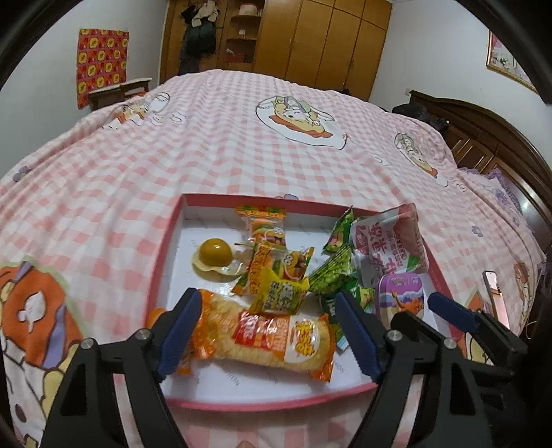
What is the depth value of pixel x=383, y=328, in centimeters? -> 7.6 cm
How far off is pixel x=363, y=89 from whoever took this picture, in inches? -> 84.4 in
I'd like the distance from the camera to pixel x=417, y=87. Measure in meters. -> 1.349 m
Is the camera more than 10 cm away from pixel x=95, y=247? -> yep
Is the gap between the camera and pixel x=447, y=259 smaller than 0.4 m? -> yep
